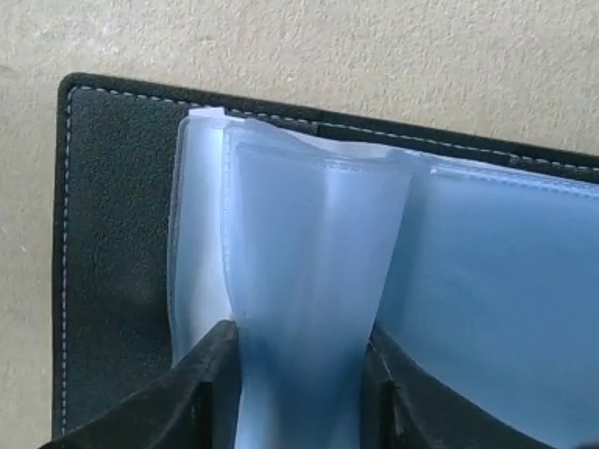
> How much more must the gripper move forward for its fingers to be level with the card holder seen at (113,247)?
0.6 in
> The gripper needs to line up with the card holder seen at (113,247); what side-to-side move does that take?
left: 1.8 in
